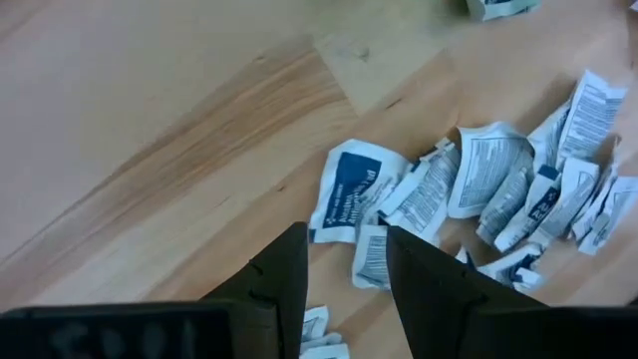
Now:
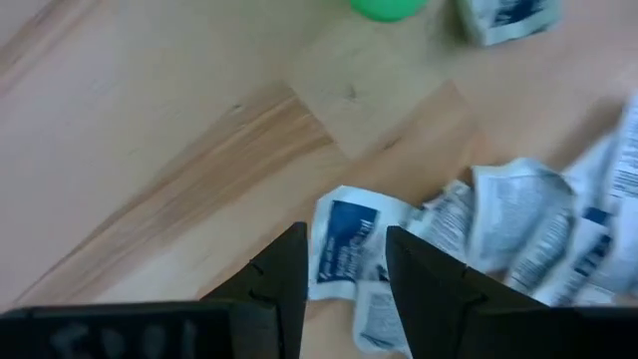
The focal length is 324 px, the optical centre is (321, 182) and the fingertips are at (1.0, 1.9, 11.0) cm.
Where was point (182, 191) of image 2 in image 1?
[205, 136]
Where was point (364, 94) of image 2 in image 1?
[374, 55]
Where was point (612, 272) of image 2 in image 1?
[556, 218]
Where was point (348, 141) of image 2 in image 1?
[358, 98]
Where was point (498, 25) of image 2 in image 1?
[491, 3]
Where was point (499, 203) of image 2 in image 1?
[477, 160]
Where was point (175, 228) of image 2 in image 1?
[197, 172]
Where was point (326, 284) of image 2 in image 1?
[330, 229]
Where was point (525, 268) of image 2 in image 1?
[491, 216]
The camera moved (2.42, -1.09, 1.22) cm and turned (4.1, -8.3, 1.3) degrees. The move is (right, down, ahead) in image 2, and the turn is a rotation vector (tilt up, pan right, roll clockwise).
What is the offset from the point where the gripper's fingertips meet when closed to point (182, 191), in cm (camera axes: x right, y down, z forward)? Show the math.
Match in image 1: (205, 136)
Lens distortion: small
Without the rotation = (205, 136) rotated by (-4.1, 8.3, -1.3) degrees = (256, 163)
Disparity in x = 256 - 182 = 74 px
Pixels from centre = 256 - 321 = -65 px
Depth = (focal length × move right - pixels from centre × move ahead) / disparity = (324 × 2.42 - (-65) × 1.22) / 74 = (784.08 - (-79.3)) / 74 = 863.38 / 74 = 11.7 cm
Right of the camera = (x - centre x) × depth / focal length = (182 - 321) × 11.7 / 324 = -5.0 cm
Down from the camera = (y - centre y) × depth / focal length = (191 - 182) × 11.7 / 324 = 0.3 cm
From the fingertips = (right, down, depth) - fingertips = (-5.0, 0.3, 11.7) - (1.0, 1.9, 11.0) = (-6.0, -1.6, 0.7) cm
Between the fingers? no
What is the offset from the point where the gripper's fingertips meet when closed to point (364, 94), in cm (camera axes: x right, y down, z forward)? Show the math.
Match in image 1: (374, 55)
Lens distortion: small
Without the rotation = (374, 55) rotated by (-4.1, 8.3, -1.3) degrees = (419, 76)
Disparity in x = 419 - 364 = 55 px
Pixels from centre = 419 - 321 = 98 px
Depth = (focal length × move right - pixels from centre × move ahead) / disparity = (324 × 2.42 - 98 × 1.22) / 55 = (784.08 - 119.56) / 55 = 664.52 / 55 = 12.1 cm
Right of the camera = (x - centre x) × depth / focal length = (364 - 321) × 12.1 / 324 = 1.6 cm
Down from the camera = (y - centre y) × depth / focal length = (94 - 182) × 12.1 / 324 = -3.3 cm
From the fingertips = (right, down, depth) - fingertips = (1.6, -3.3, 12.1) - (1.0, 1.9, 11.0) = (0.6, -5.2, 1.1) cm
Between the fingers? no
